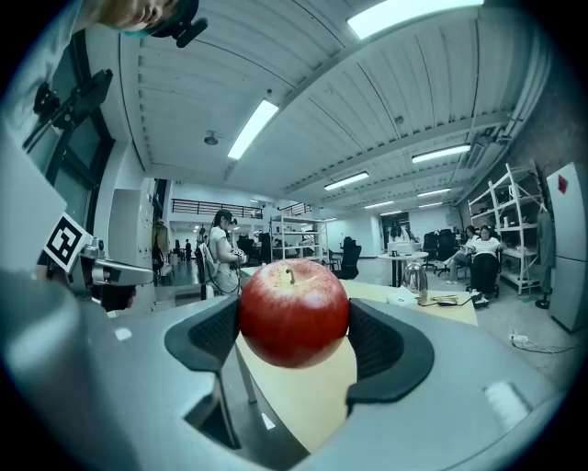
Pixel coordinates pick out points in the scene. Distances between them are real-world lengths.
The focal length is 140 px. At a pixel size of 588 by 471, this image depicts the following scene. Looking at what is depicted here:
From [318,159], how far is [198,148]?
93.72 inches

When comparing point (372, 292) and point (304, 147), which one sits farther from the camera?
point (304, 147)

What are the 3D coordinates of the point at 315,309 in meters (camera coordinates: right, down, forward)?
(0.010, 0.040, 0.064)

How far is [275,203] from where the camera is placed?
6525 millimetres

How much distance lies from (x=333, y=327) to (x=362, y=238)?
5.840 m

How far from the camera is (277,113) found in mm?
1406

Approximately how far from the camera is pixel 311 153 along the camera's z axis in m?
2.544

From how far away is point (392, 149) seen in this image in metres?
2.033

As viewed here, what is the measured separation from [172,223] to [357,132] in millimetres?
8744

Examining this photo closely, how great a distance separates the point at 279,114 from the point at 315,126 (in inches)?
27.73

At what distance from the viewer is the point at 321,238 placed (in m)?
4.926

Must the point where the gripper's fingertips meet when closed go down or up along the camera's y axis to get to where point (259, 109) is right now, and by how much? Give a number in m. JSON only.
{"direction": "up", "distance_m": 1.321}

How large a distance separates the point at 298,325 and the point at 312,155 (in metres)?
3.026

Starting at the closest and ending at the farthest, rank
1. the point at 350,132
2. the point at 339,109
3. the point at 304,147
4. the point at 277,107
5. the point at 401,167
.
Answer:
1. the point at 277,107
2. the point at 339,109
3. the point at 350,132
4. the point at 304,147
5. the point at 401,167

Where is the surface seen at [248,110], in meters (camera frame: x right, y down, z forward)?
(-0.632, -1.614, 1.466)

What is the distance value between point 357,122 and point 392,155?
55.00 inches

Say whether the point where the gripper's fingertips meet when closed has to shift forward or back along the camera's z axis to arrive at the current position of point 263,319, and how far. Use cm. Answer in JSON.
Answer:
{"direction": "back", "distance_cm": 4.3}

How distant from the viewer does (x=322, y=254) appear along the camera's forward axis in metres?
5.106

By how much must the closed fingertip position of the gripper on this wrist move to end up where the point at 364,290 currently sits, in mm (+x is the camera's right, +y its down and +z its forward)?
(491, 364, 772)

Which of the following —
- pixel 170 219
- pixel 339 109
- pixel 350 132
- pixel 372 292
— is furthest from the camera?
pixel 170 219

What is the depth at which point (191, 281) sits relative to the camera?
2.671 m

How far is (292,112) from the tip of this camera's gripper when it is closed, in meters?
2.230

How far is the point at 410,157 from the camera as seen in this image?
2.442m

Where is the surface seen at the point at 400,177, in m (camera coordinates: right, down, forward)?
(3.110, -1.609, 3.411)

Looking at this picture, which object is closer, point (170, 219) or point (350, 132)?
point (350, 132)

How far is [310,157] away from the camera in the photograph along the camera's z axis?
2704 mm
